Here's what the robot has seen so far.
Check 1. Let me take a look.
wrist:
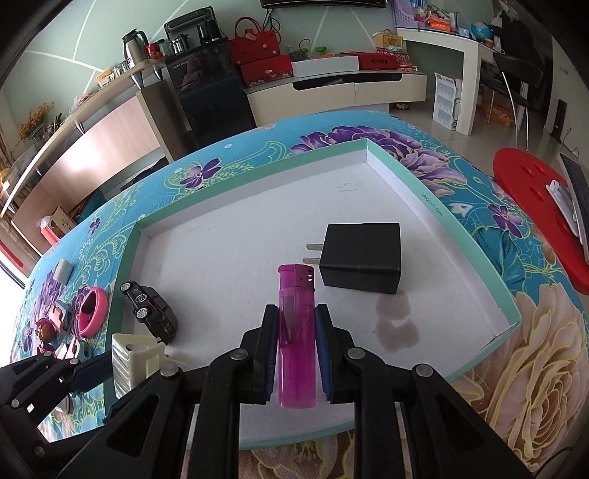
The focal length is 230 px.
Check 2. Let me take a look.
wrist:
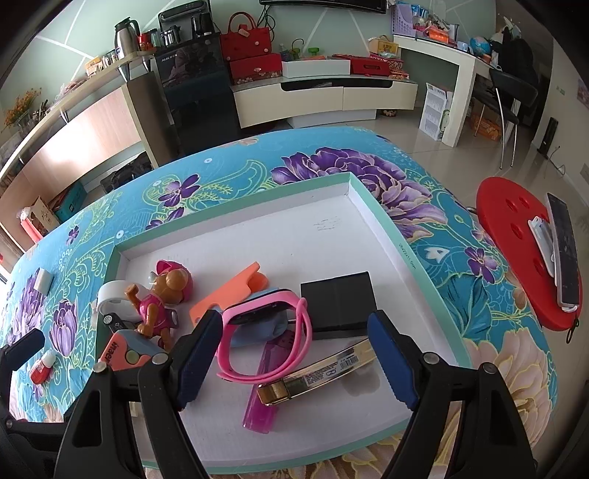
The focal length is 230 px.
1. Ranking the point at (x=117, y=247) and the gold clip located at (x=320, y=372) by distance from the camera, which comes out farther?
the point at (x=117, y=247)
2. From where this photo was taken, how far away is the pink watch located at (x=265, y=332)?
approximately 137 millimetres
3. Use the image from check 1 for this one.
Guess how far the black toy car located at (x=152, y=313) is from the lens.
approximately 137 millimetres
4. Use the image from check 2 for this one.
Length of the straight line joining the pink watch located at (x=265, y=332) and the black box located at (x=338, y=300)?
approximately 53 millimetres
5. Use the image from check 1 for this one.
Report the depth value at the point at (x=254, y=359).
approximately 77 millimetres
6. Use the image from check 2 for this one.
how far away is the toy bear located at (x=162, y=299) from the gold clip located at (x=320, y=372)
approximately 132 millimetres
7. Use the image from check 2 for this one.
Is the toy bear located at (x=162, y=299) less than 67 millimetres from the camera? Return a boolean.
false
